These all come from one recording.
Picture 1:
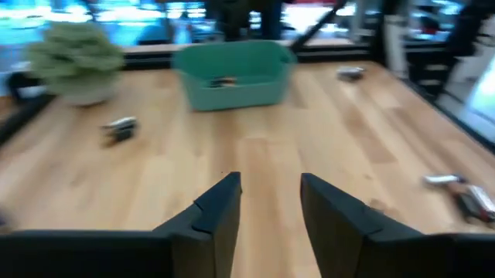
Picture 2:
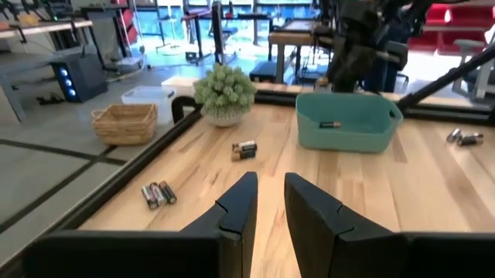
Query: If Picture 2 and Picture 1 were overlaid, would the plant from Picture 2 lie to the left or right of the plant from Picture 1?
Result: right
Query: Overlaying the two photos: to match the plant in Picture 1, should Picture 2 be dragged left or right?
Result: left
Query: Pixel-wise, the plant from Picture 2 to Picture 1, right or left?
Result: left
